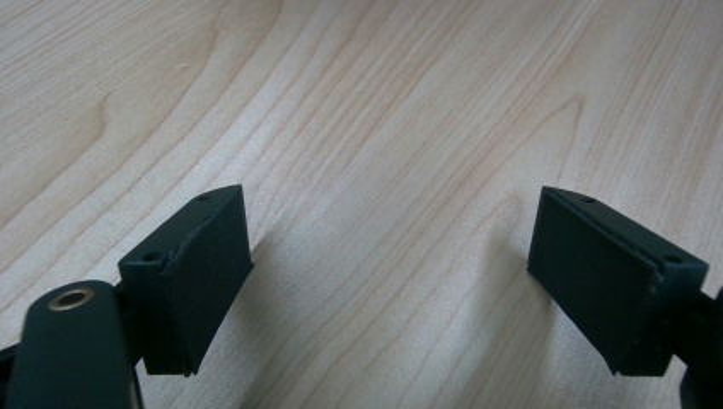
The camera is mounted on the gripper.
Input: am i right that the spot at pixel <437, 370> is further from camera than the spot at pixel <669, 120>
Output: No.
Input: Which has the larger distance to the camera, the spot at pixel <647, 99> or the spot at pixel <348, 218>?
Output: spot at pixel <647, 99>
Input: Check: the spot at pixel <82, 285> nearer than 3 cm to camera?
Output: No.
Input: What depth does the camera see the spot at pixel <539, 357> at (cm)? Digits only.
Output: 9.3
